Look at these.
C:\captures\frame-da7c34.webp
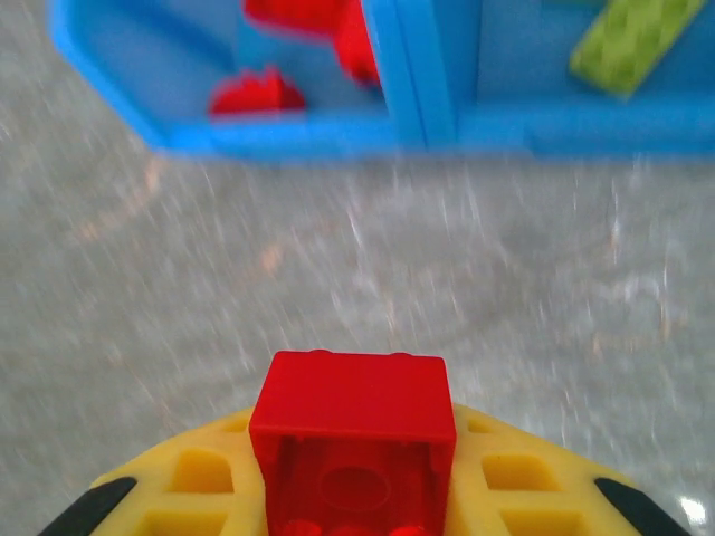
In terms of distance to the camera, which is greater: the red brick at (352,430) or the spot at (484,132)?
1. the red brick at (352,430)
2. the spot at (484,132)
2. the spot at (484,132)

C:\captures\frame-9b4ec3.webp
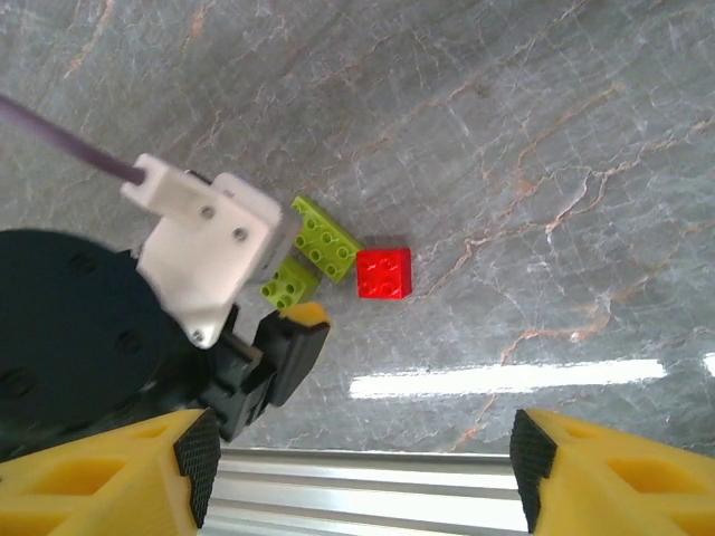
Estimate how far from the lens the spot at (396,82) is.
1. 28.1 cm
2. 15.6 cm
1. 28.1 cm

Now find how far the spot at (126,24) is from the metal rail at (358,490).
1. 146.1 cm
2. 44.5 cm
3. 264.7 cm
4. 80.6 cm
2. 44.5 cm

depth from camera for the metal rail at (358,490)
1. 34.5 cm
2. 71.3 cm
1. 34.5 cm

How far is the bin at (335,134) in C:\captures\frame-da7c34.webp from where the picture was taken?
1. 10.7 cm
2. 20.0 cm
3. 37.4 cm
2. 20.0 cm

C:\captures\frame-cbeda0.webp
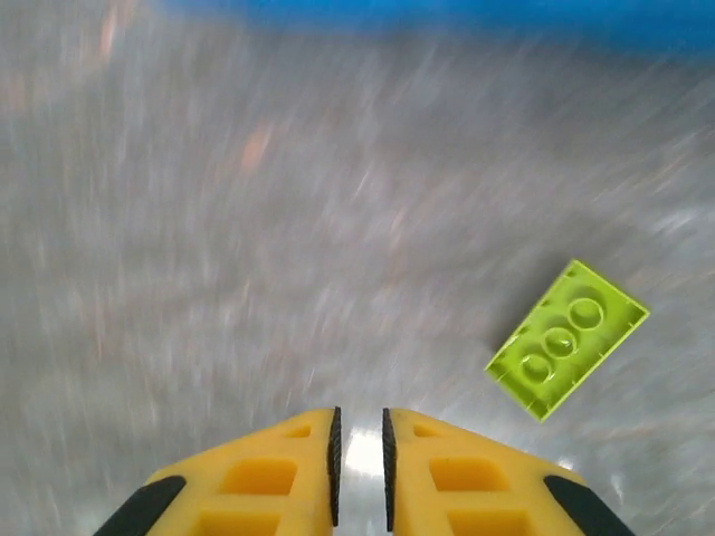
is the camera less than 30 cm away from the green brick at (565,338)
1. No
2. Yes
2. Yes

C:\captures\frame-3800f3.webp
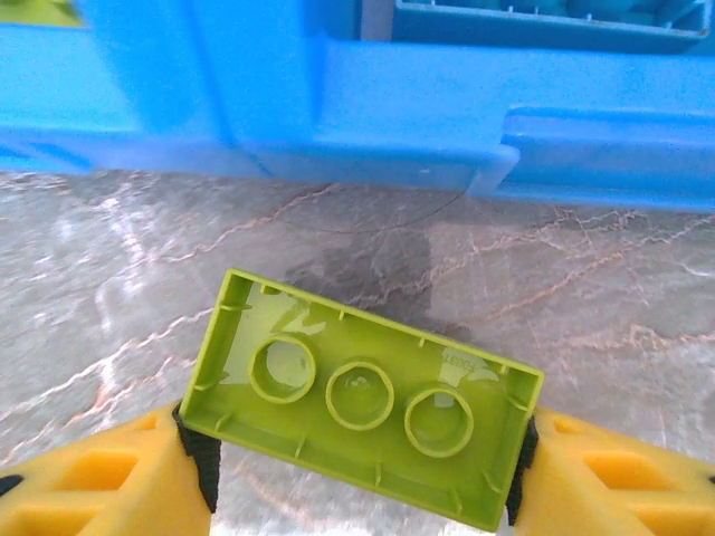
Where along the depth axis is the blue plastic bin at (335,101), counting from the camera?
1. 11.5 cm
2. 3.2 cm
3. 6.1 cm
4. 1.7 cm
3. 6.1 cm

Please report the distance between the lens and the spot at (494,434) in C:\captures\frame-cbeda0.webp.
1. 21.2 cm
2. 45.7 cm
1. 21.2 cm

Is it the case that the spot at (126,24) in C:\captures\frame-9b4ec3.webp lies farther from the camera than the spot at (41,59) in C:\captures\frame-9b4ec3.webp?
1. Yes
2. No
2. No

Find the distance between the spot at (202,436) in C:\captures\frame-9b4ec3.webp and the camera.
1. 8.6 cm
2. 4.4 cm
1. 8.6 cm

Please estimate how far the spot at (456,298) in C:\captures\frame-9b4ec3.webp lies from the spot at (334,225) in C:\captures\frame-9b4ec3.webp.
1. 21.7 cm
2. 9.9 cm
2. 9.9 cm

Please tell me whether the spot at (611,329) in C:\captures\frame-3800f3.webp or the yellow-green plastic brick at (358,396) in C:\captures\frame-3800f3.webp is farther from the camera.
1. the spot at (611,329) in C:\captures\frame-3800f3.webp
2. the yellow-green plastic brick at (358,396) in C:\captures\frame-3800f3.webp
1. the spot at (611,329) in C:\captures\frame-3800f3.webp

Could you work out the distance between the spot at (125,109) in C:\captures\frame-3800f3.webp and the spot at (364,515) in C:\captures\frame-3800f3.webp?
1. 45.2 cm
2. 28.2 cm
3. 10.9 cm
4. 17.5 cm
3. 10.9 cm

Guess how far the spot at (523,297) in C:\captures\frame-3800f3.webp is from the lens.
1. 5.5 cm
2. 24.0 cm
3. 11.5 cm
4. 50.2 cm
3. 11.5 cm

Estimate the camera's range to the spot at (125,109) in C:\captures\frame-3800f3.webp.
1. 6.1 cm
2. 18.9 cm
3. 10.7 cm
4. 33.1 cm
1. 6.1 cm

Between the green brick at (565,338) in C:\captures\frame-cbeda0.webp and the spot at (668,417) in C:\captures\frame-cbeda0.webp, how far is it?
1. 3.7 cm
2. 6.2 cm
2. 6.2 cm

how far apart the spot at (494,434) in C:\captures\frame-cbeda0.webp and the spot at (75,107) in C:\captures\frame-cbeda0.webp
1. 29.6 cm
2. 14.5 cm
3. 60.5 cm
1. 29.6 cm

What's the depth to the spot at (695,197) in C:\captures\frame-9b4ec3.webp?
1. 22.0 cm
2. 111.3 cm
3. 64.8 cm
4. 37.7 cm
1. 22.0 cm

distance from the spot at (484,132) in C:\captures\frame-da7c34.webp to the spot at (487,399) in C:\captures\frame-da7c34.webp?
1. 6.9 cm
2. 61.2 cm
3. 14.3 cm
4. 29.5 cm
3. 14.3 cm

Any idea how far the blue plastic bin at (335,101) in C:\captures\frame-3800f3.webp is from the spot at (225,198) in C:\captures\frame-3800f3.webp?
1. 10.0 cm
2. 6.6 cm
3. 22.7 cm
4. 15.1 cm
2. 6.6 cm

